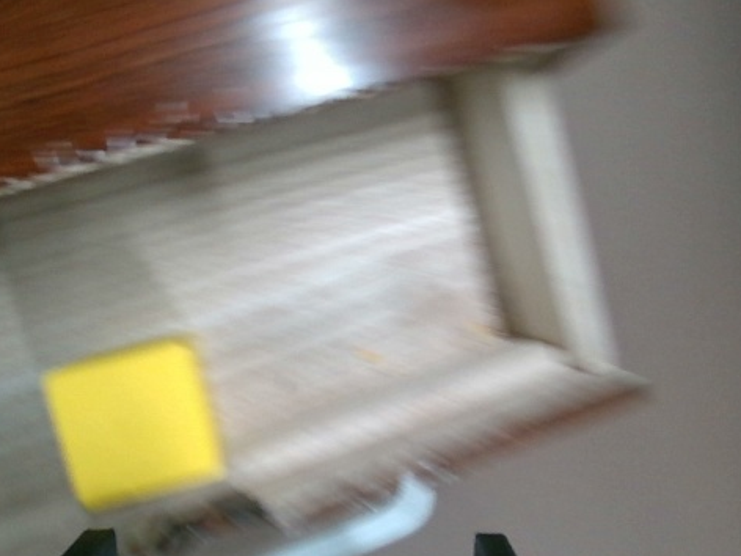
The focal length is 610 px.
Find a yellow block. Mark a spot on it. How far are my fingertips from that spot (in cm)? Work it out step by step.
Where the fingertips would meet: at (301, 548), depth ≈ 16.4 cm
Yellow block: at (134, 420), depth ≈ 20.7 cm
Ahead = object depth - fingertip depth = 20.7 - 16.4 = 4.3 cm
Right of the fingertips ≈ -6.0 cm
Down from the fingertips ≈ -2.8 cm
Total distance = √(ahead² + right² + down²) = √(4.3² + (-6.0)² + (-2.8)²) = 7.9 cm
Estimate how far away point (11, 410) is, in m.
0.246
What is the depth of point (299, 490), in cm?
21.0
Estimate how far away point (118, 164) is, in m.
0.244
